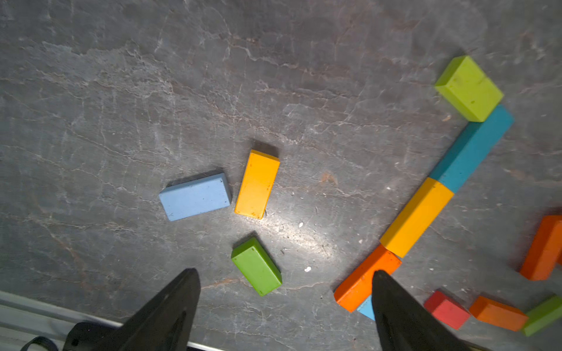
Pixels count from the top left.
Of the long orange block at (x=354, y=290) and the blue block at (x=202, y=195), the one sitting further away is the long orange block.
